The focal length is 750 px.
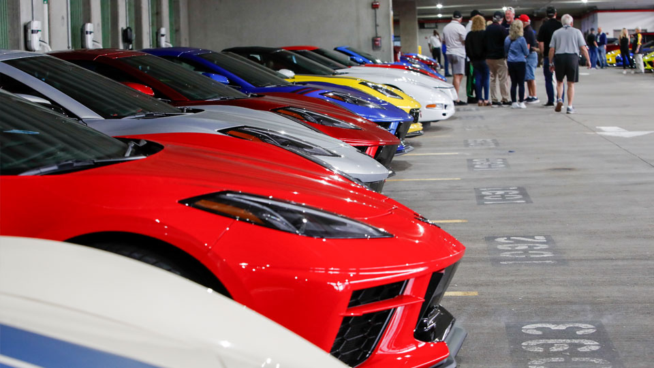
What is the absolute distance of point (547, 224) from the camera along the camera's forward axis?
5371mm

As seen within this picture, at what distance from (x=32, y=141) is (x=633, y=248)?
11.9 feet

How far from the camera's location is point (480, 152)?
9211mm

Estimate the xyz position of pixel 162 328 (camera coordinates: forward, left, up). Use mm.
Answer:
(1341, 296, -259)

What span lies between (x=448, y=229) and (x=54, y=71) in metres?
2.83

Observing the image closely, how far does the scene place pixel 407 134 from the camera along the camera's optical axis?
31.4 ft

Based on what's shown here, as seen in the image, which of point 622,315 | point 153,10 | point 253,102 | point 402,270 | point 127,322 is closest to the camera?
point 127,322

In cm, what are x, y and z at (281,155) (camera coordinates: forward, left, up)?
(379, 23, 15)

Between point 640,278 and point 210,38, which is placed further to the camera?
point 210,38

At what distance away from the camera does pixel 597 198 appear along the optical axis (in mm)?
6254

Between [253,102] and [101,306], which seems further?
[253,102]

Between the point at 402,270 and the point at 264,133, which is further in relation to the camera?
the point at 264,133

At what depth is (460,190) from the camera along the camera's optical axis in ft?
22.3

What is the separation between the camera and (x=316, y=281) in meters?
2.25

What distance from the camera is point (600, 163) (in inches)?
315

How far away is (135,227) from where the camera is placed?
2.31 meters

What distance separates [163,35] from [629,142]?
36.4 feet

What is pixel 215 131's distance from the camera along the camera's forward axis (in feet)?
13.9

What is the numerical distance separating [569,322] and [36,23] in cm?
954

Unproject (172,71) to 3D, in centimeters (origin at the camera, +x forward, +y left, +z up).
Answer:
(633, 131, 96)

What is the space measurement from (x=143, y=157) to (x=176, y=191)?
0.48 meters

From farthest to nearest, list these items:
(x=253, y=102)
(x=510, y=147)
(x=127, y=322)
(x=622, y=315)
(x=510, y=147) → (x=253, y=102) → (x=622, y=315) → (x=127, y=322)

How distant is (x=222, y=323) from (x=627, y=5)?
5451cm
